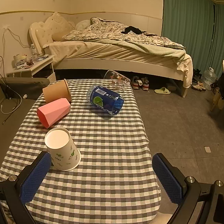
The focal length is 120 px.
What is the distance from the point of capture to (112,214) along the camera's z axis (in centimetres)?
17.0

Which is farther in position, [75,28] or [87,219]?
[75,28]

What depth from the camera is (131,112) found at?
0.403m

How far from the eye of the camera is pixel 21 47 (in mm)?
1016

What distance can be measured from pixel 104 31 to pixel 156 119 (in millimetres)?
1452

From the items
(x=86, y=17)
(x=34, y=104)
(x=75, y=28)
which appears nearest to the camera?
(x=34, y=104)

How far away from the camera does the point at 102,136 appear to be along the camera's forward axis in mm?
320

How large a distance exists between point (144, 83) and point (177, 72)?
0.473 m

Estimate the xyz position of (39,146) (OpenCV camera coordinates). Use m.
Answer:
(-0.194, 0.092, 0.273)

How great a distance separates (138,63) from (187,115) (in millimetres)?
850

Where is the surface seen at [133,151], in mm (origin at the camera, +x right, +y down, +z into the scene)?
(55, 97, 290)

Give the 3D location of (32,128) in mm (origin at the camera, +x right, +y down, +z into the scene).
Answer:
(-246, 48, 318)

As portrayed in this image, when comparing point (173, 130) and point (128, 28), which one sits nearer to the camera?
point (173, 130)

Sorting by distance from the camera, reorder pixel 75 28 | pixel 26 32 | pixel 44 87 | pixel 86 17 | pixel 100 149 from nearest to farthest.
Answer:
pixel 100 149, pixel 44 87, pixel 26 32, pixel 75 28, pixel 86 17

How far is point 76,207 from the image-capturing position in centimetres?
17.4

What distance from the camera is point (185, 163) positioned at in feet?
2.579

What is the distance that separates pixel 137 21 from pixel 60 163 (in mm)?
2951

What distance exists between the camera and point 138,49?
1.229 meters

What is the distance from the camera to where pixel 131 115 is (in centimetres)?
39.3

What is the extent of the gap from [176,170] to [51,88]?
0.398 m

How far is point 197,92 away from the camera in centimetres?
176.9

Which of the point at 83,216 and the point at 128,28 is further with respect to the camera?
the point at 128,28

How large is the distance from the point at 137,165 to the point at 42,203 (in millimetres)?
230
